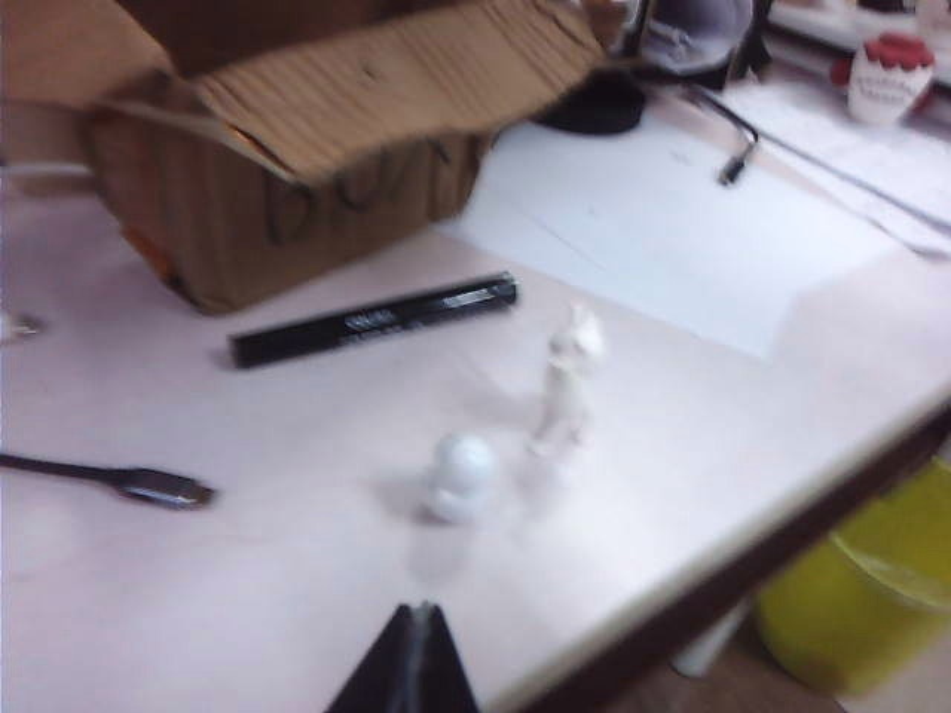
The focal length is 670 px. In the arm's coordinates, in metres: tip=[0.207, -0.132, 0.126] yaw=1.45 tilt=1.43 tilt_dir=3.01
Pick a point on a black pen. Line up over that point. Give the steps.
Black pen: at (375, 318)
Going straight down, the gripper lands: below the image
Offset right in the image ~ -0.037 m
Offset up in the image ~ 0.207 m
Image right, in the arm's axes = (cos(yaw), sin(yaw)) = (cos(1.45), sin(1.45)) = (0.121, 0.993)
Image up, in the arm's axes = (-sin(yaw), cos(yaw)) = (-0.993, 0.121)
Move = offset right * image right + offset up * image up = -0.037 * (0.121, 0.993) + 0.207 * (-0.993, 0.121) = (-0.210, -0.012) m
Target = tip + move = (0.207, -0.132) + (-0.210, -0.012) = (-0.003, -0.144) m
Length of the move = sqrt((-0.210)**2 + (-0.012)**2) = 0.210 m
Lined up already (within 0.02 m)? 0.210 >= 0.02, so no
